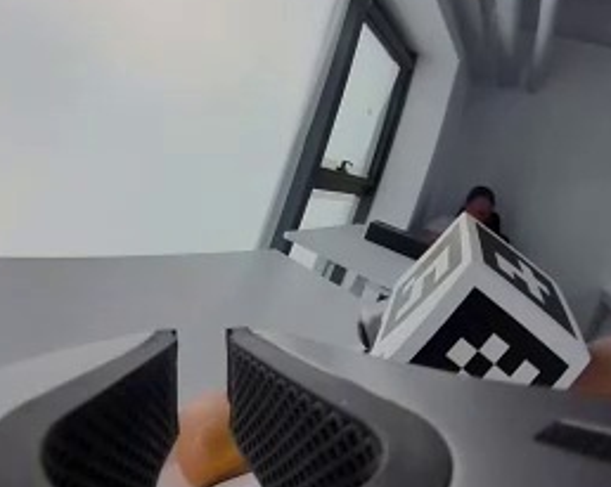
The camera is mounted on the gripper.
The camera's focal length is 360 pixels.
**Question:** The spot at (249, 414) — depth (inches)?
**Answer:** 4.1 in

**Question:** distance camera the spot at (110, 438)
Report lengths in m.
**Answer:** 0.077 m

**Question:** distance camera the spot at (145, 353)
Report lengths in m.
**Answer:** 0.093 m

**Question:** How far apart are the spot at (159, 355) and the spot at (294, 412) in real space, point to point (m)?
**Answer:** 0.040 m

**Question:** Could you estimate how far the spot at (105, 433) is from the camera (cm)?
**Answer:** 7.5 cm

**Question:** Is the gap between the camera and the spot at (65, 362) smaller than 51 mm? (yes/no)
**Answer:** no

